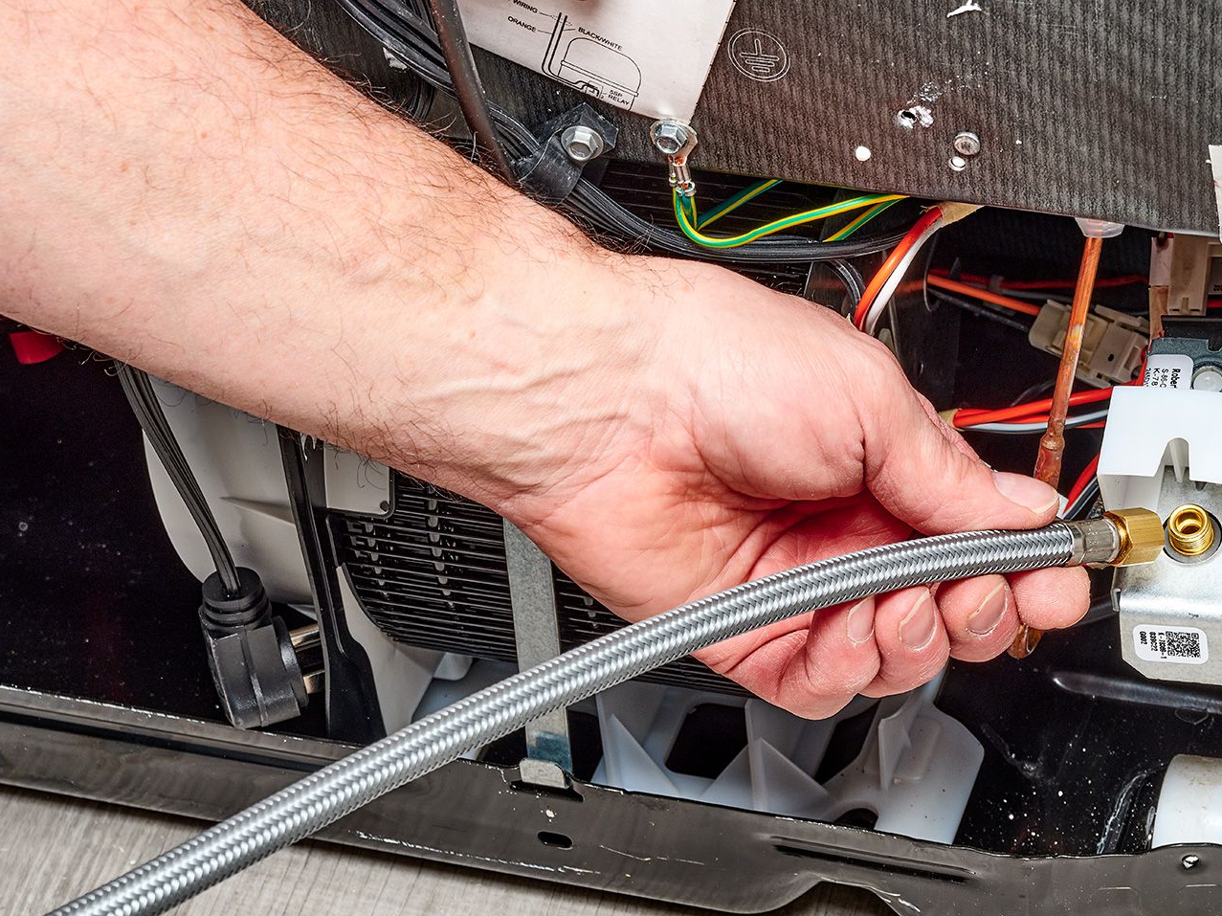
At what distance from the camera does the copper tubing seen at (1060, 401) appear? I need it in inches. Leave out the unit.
28.0
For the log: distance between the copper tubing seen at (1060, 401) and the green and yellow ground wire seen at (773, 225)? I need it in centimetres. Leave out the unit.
9.0
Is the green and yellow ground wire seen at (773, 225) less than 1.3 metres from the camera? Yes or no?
yes
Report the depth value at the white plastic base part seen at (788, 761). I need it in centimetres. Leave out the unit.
77.9
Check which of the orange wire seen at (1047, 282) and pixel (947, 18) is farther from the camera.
orange wire seen at (1047, 282)
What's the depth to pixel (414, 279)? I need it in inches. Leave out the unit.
25.1
